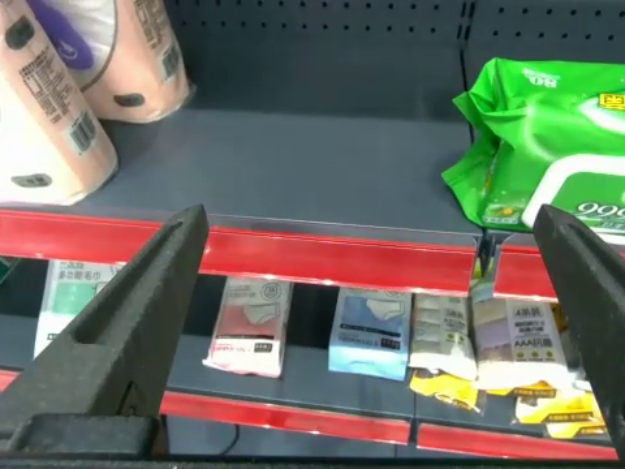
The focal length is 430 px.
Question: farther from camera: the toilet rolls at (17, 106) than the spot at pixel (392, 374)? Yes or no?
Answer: No.

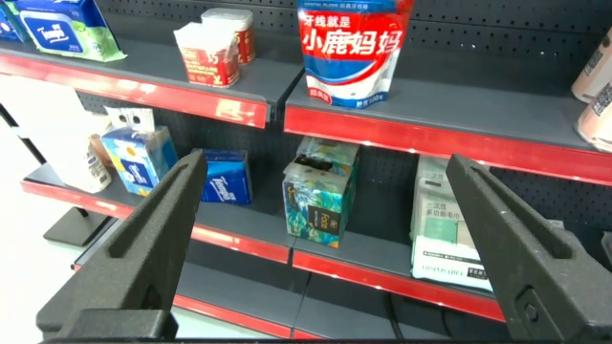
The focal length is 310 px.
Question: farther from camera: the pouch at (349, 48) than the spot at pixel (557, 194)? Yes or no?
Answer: No.

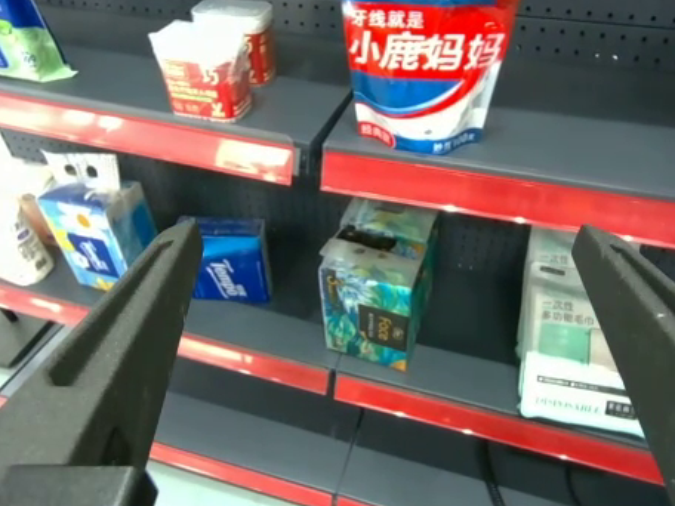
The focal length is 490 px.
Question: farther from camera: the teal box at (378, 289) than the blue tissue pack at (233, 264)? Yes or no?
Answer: No.

